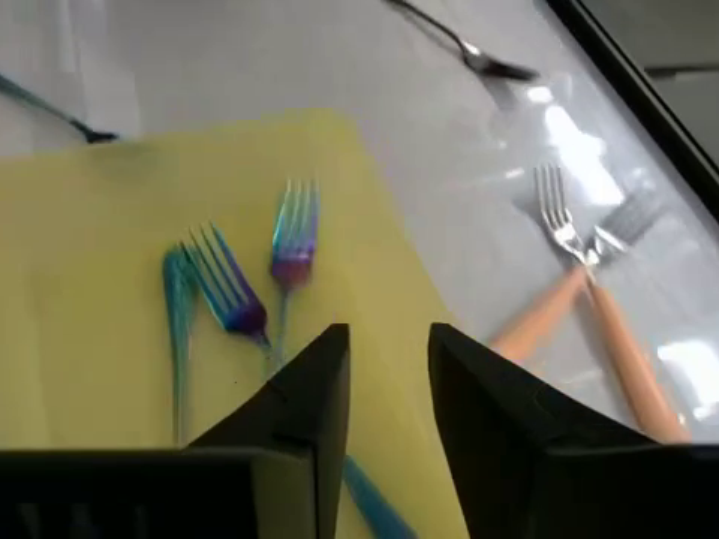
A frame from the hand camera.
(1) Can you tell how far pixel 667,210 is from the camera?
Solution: 14.6 inches.
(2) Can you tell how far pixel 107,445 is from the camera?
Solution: 8.6 inches.
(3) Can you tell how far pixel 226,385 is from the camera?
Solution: 9.5 inches.
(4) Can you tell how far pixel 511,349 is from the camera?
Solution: 10.8 inches.
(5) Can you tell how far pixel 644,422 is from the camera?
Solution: 10.8 inches.
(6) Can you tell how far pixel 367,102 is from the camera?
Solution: 14.3 inches.
